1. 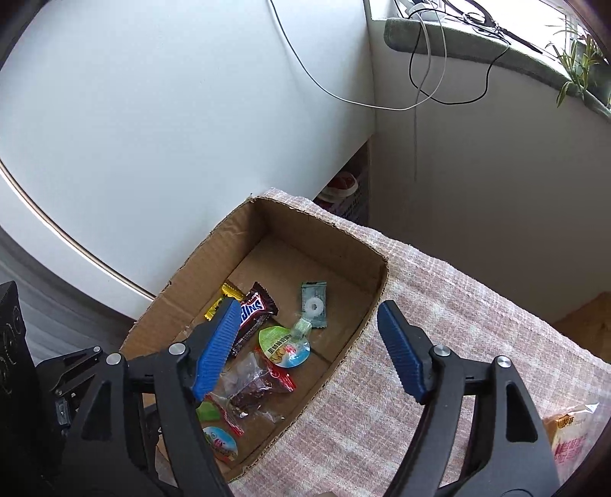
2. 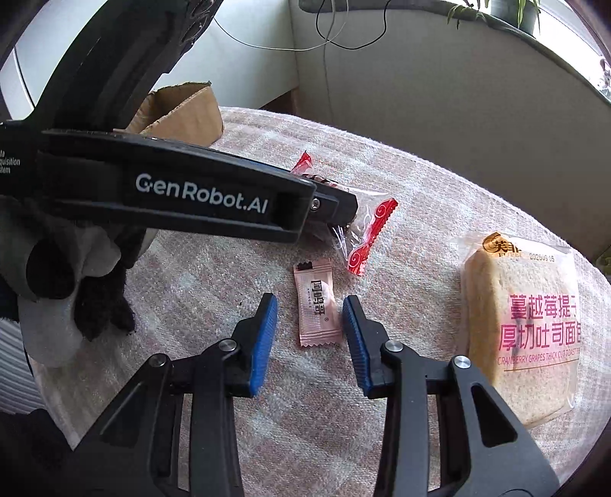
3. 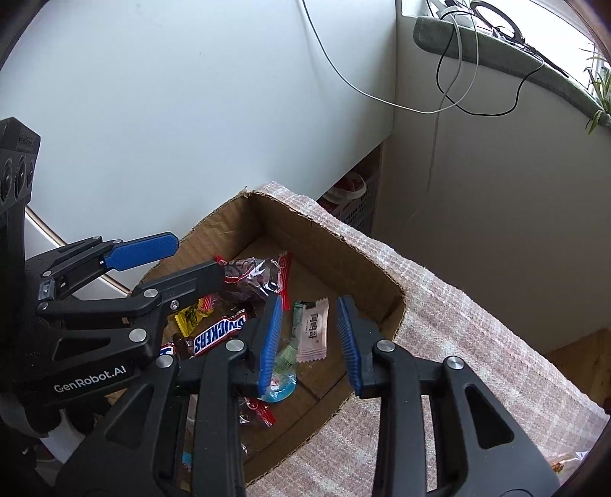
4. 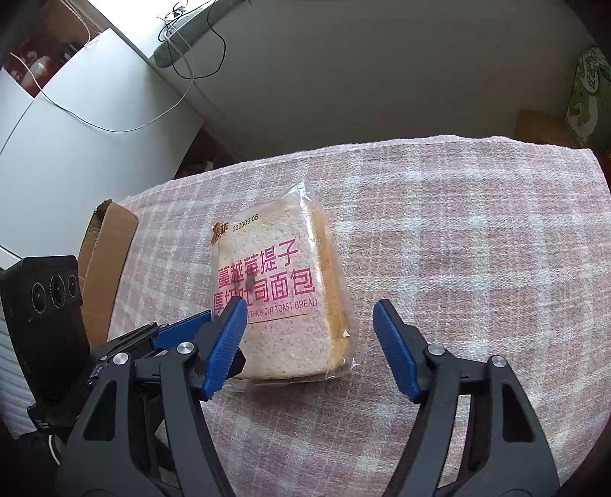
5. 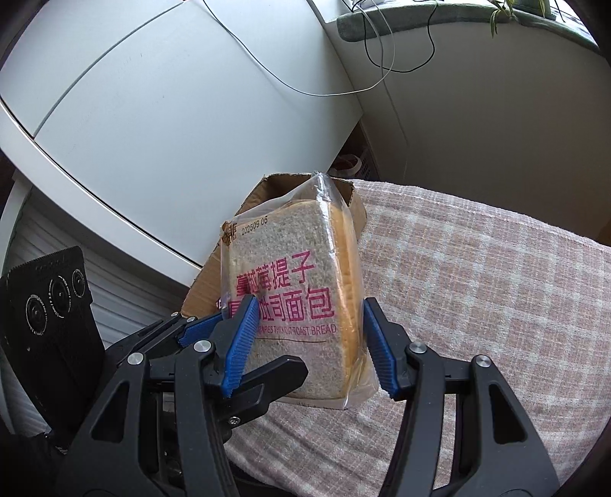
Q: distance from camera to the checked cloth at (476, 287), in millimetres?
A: ~192mm.
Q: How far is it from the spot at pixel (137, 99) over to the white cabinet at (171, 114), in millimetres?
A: ~63mm.
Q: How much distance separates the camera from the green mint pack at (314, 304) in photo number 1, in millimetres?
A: ~216mm.
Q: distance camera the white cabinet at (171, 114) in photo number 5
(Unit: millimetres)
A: ~264mm.
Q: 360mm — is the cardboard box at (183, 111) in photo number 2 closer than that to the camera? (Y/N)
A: Y.
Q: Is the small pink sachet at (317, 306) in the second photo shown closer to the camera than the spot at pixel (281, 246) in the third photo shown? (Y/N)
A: Y.
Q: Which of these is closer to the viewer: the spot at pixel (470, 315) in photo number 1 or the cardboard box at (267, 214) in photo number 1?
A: The spot at pixel (470, 315) in photo number 1.
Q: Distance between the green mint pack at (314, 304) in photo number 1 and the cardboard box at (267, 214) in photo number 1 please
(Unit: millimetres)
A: ~110mm.
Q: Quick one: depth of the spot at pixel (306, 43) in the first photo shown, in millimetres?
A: ~264mm.
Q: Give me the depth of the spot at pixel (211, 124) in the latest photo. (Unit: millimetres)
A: ~319mm.
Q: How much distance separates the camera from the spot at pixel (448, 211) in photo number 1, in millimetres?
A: ~568mm.
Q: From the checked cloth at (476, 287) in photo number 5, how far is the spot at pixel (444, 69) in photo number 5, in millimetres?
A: ~488mm.
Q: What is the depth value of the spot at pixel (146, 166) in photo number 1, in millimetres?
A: ~193mm.
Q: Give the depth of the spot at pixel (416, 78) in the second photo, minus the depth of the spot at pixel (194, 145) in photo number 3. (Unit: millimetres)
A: 187mm.
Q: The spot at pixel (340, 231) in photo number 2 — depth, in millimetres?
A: ~129mm.
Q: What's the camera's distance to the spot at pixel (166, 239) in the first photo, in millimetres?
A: ~250mm.
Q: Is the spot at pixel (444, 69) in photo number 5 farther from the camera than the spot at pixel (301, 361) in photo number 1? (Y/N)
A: Y.
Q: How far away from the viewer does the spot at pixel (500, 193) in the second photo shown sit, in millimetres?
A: ~455mm.
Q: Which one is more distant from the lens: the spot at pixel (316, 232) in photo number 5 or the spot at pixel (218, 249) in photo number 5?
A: The spot at pixel (218, 249) in photo number 5.
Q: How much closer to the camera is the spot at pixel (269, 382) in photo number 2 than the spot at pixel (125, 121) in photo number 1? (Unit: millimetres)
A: 45mm.
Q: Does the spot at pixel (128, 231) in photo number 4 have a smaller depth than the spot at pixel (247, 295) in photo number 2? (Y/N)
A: N.
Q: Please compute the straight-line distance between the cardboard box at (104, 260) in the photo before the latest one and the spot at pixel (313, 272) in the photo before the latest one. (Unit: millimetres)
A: ~340mm.
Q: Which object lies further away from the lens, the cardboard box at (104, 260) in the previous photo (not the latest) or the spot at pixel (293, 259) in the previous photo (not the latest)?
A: The cardboard box at (104, 260) in the previous photo (not the latest).
